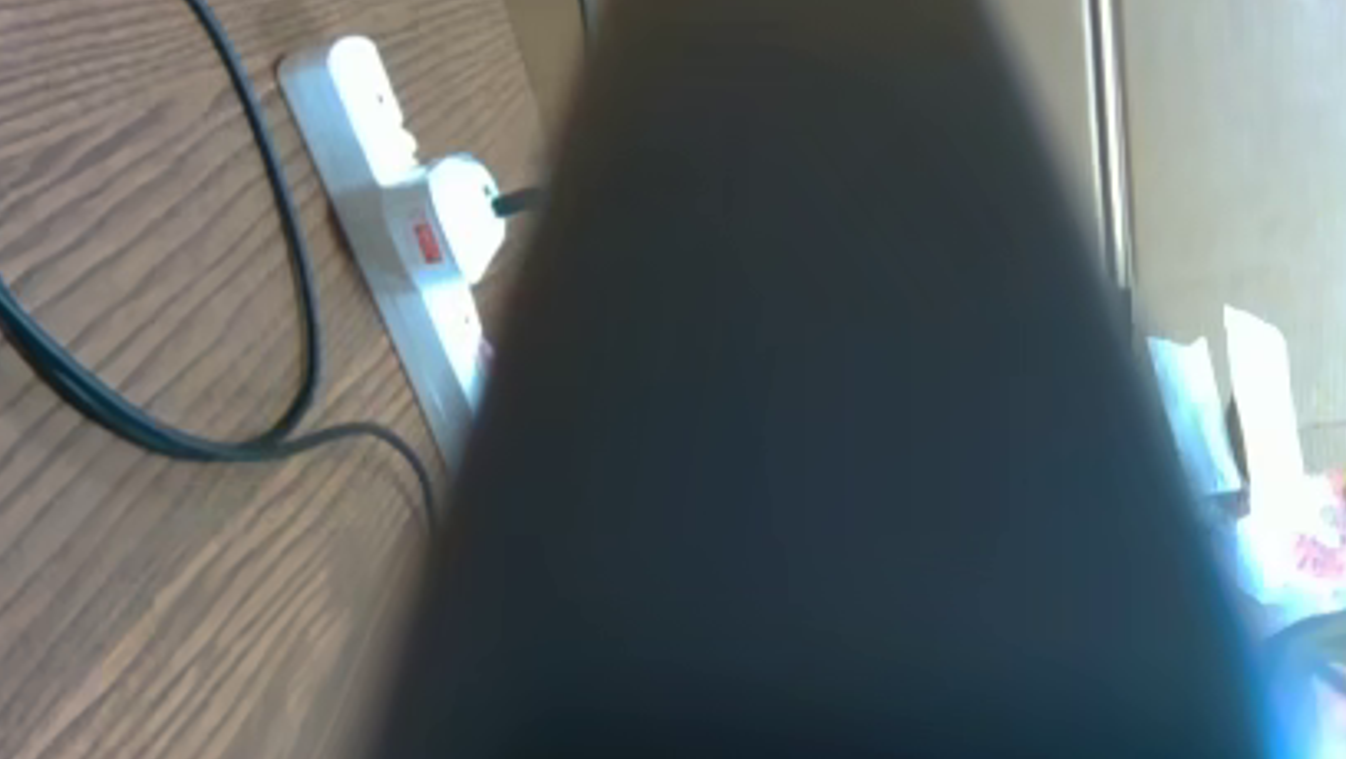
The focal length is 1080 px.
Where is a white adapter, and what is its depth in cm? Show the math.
Position in the image: (417, 216)
Endpoints: (359, 267), (492, 209)
Span in the image = sqrt((492 - 359)^2 + (267 - 209)^2) = 145 px
True span: about 6.4 cm
Depth = focal length * true span / span in the image = 1080 * 6.4 / 145 = 47.7 cm
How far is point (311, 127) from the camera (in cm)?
44.3
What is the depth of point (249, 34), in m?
0.418
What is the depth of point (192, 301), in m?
0.351
